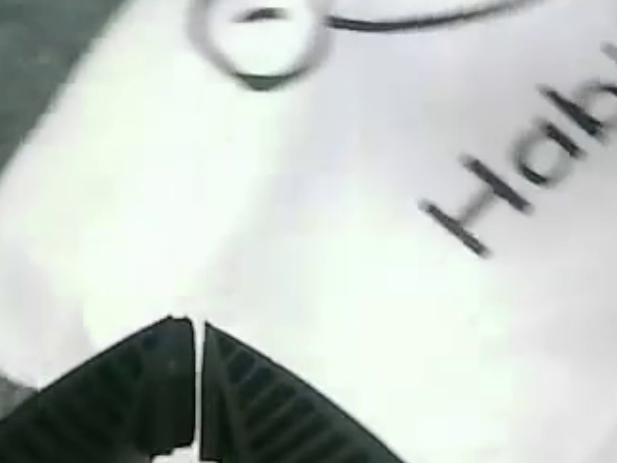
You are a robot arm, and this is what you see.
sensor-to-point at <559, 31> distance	0.209 metres
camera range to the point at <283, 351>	0.228 metres
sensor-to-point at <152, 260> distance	0.215 metres
